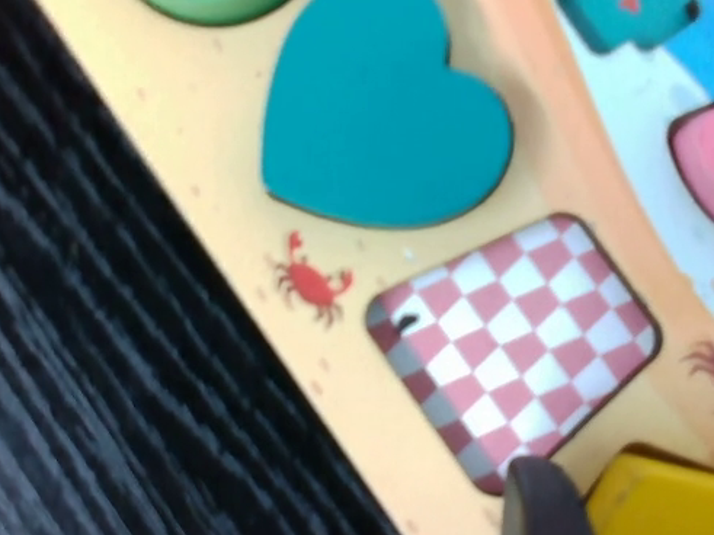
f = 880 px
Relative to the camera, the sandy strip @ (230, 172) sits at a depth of 13.4 cm.
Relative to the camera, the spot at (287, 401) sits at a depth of 13.4 cm.
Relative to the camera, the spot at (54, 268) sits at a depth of 13.6 cm.
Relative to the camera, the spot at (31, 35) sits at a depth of 13.8 cm.
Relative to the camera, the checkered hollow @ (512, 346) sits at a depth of 13.2 cm.
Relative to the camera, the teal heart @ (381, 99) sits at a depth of 12.9 cm.
